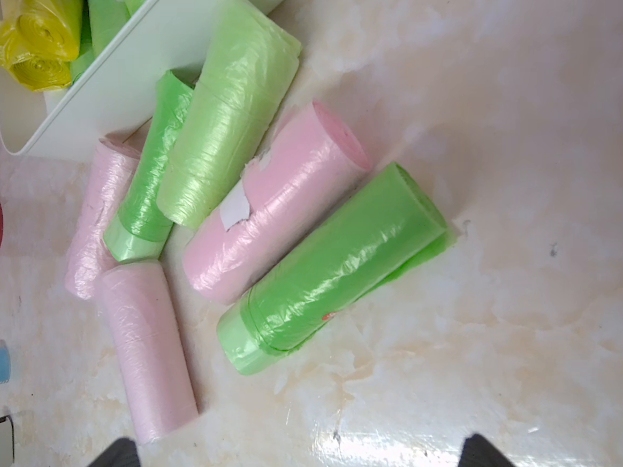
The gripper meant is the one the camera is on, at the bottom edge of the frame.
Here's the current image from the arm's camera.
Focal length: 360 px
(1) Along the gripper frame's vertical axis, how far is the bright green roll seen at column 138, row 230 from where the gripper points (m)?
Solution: Down: 0.028 m
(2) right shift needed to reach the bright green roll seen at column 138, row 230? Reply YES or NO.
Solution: NO
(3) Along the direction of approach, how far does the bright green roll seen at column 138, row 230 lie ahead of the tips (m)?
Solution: Approximately 0.207 m
